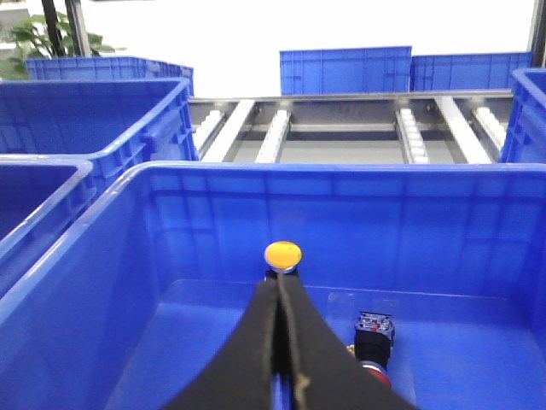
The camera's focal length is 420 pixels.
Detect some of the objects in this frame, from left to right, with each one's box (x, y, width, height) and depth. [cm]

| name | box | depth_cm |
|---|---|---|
| blue plastic bin | [0, 162, 546, 248] | 41.8 |
| blue plastic bin | [0, 79, 198, 114] | 77.1 |
| blue plastic bin | [0, 155, 96, 143] | 47.0 |
| metal roller rack | [190, 91, 323, 73] | 86.1 |
| blue plastic bin | [280, 46, 131, 49] | 110.7 |
| blue plastic bin | [411, 52, 120, 39] | 125.2 |
| blue plastic bin | [499, 68, 47, 95] | 55.8 |

